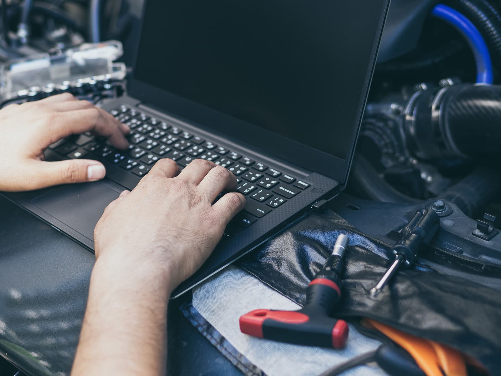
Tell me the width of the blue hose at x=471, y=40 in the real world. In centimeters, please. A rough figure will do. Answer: 2 cm
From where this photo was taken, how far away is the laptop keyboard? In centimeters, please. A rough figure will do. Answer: It's 72 cm away.
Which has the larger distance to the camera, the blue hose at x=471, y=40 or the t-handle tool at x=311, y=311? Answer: The blue hose is the farther one.
